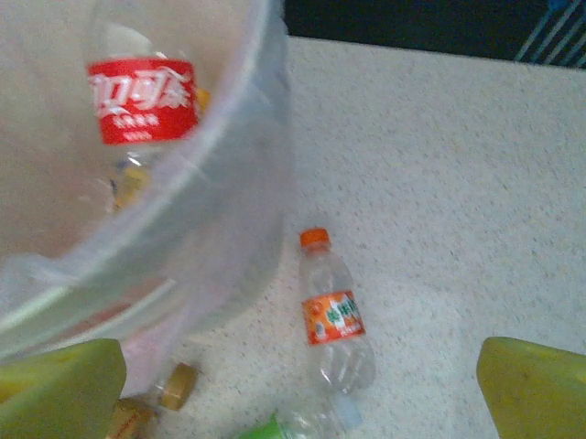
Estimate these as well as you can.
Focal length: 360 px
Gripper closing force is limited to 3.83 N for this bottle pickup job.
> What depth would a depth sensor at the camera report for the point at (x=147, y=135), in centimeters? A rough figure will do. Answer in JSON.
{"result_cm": 21}
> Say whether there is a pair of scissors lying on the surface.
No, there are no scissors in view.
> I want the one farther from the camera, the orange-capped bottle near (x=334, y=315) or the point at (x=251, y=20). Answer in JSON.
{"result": "orange-capped bottle near (x=334, y=315)"}
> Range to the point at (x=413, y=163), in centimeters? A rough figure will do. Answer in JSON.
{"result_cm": 43}
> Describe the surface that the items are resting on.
A pale, speckled surface
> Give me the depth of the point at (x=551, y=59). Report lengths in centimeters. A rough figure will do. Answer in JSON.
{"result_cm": 45}
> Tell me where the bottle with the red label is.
In the plastic-lined bin
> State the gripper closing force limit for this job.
3.83 N
